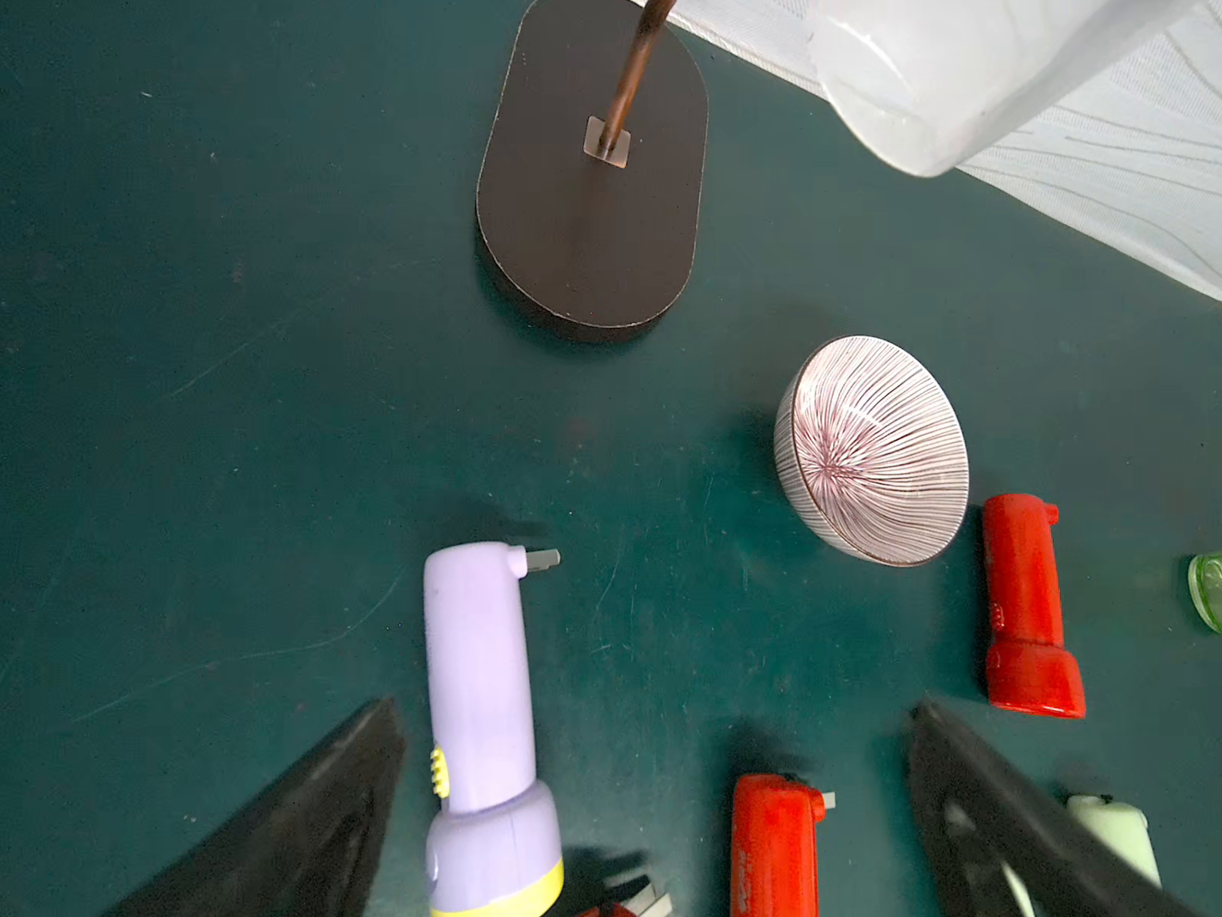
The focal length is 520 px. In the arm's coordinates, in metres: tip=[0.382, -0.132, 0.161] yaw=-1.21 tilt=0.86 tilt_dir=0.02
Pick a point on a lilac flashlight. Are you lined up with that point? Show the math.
Lilac flashlight: pixel (477, 677)
Going straight down, the gripper lands at: (534, 674)
Gap right in the image ~ -0.025 m
Gap up in the image ~ 0.002 m
Image right, in the arm's axes = (cos(yaw), sin(yaw)) = (cos(-1.21), sin(-1.21)) = (0.353, -0.936)
Image up, in the arm's axes = (-sin(yaw), cos(yaw)) = (0.936, 0.353)
Move = gap right * image right + gap up * image up = -0.025 * (0.353, -0.936) + 0.002 * (0.936, 0.353) = (-0.007, 0.024) m
Goal = tip + move = (0.382, -0.132) + (-0.007, 0.024) = (0.375, -0.108) m
Length of the move = sqrt((-0.007)**2 + 0.024**2) = 0.025 m
Lined up (within 0.02 m)? 0.025 >= 0.02, so no
